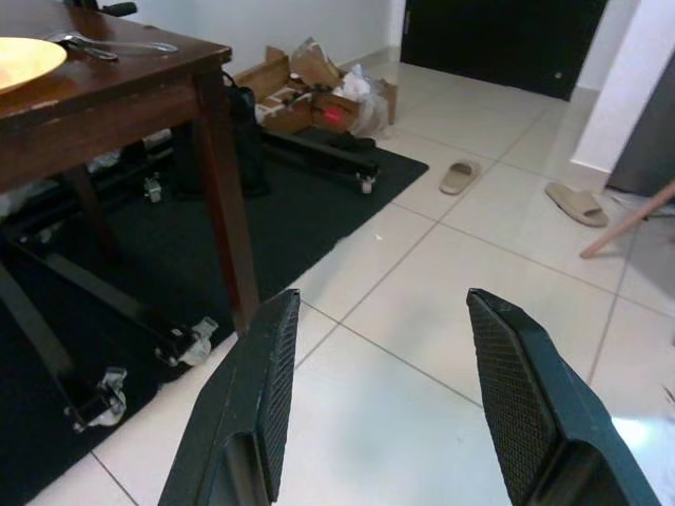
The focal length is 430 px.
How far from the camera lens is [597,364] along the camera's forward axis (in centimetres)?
93.5

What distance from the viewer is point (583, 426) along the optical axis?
0.218 feet

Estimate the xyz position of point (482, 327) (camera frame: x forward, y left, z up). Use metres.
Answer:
(0.101, -0.034, -0.019)

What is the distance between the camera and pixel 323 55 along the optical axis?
5.654 feet

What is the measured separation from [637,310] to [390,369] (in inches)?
25.42

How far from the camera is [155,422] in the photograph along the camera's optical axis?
32.46 inches

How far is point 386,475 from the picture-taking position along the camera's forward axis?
0.75m

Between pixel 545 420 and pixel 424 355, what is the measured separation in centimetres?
91.8

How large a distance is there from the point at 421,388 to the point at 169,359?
508 mm

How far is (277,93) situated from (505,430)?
172.0cm

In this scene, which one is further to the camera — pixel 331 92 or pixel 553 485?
pixel 331 92

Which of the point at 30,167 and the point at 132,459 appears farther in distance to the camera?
the point at 132,459

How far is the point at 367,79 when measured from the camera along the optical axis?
1648 mm

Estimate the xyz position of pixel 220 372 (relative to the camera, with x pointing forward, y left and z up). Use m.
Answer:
(0.088, 0.024, -0.026)

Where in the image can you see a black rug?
(307, 201)

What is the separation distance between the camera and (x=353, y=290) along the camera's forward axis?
1.10 meters

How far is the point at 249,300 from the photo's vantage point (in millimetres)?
764

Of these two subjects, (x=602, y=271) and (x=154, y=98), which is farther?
(x=602, y=271)
